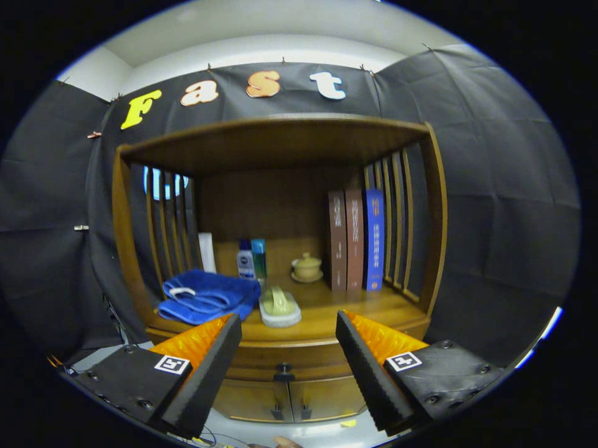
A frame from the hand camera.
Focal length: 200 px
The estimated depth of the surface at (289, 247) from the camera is 61.2 cm.
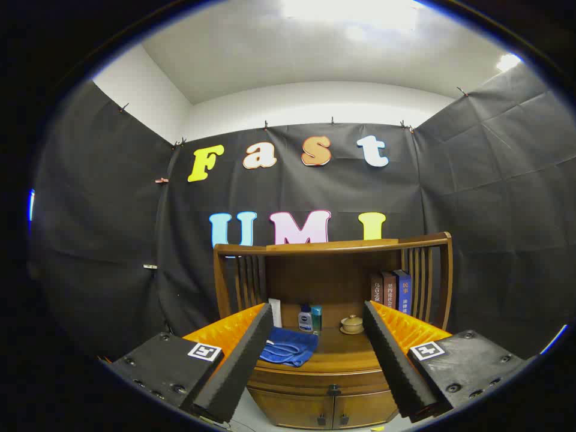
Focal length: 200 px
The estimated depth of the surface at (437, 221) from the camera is 93.0 cm.
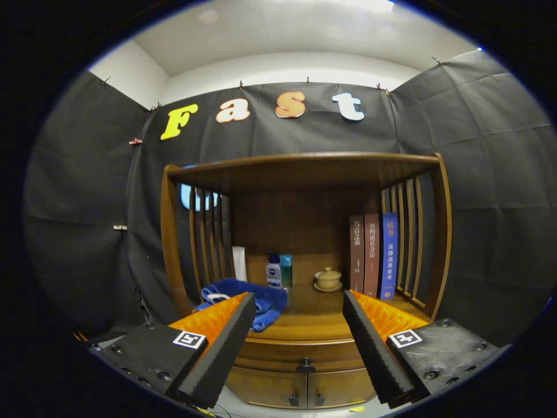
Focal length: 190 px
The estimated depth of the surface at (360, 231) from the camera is 44.3 cm.
